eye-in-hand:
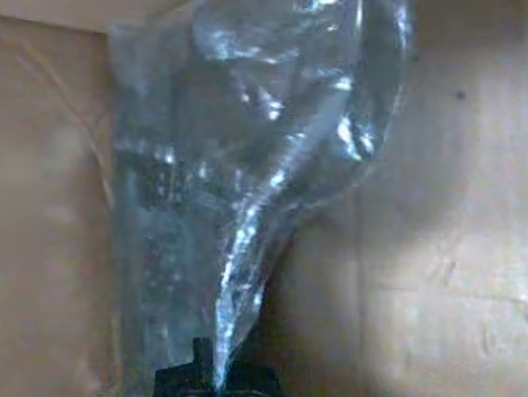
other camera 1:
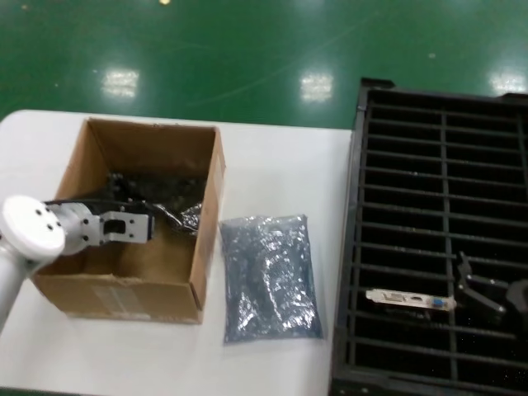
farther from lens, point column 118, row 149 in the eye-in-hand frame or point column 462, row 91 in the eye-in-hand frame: point column 118, row 149 in the eye-in-hand frame
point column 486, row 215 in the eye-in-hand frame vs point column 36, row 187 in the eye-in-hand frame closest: point column 486, row 215 in the eye-in-hand frame
